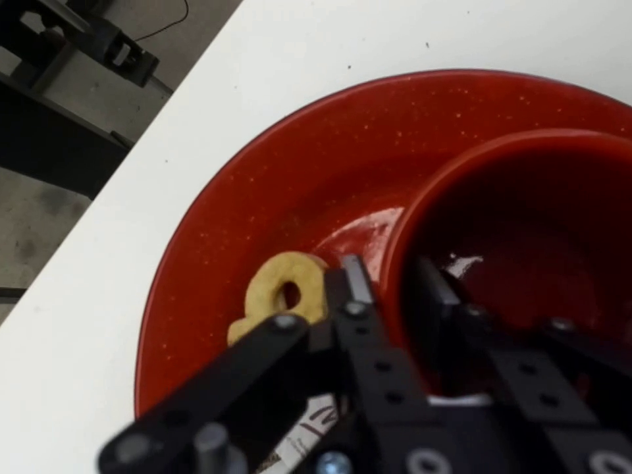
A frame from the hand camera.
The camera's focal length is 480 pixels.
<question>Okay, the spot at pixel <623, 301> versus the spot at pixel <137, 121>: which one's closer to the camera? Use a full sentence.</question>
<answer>Between the spot at pixel <623, 301> and the spot at pixel <137, 121>, the one that comes first in depth is the spot at pixel <623, 301>.</answer>
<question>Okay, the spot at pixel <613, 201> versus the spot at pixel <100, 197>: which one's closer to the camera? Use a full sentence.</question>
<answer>Between the spot at pixel <613, 201> and the spot at pixel <100, 197>, the one that comes first in depth is the spot at pixel <613, 201>.</answer>
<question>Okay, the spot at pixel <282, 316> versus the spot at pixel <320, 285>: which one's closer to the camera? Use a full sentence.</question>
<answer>Between the spot at pixel <282, 316> and the spot at pixel <320, 285>, the one that comes first in depth is the spot at pixel <282, 316>.</answer>
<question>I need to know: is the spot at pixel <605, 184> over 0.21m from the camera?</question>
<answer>no</answer>
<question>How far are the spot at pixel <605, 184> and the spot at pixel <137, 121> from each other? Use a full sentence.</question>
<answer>Measured in 3D, the distance from the spot at pixel <605, 184> to the spot at pixel <137, 121> is 1.315m.</answer>
